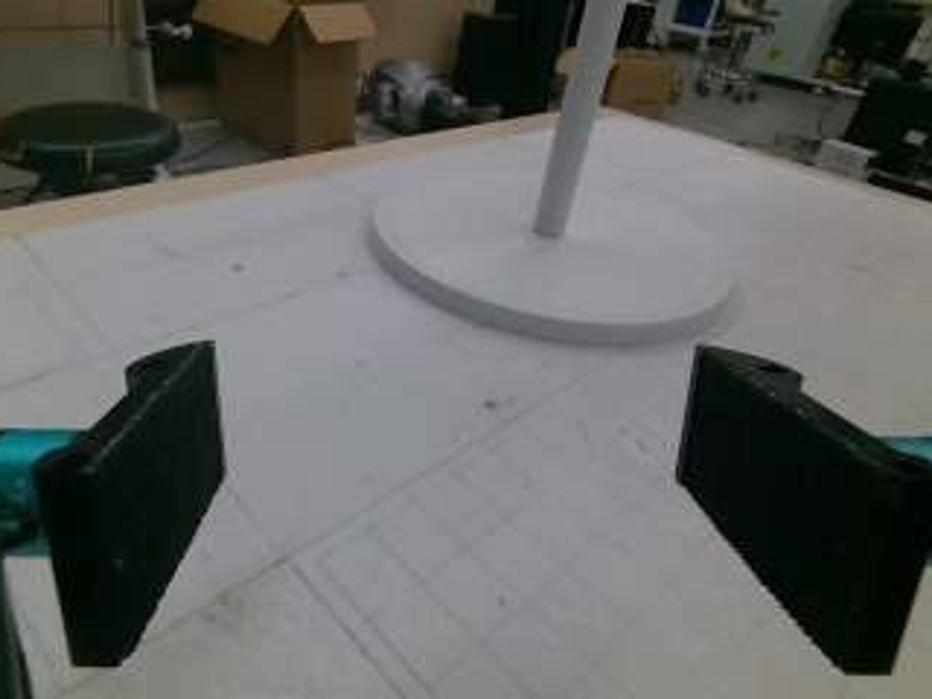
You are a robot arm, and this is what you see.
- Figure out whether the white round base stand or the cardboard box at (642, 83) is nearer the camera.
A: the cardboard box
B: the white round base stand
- B
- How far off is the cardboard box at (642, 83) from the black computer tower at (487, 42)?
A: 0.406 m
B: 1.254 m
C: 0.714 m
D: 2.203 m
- C
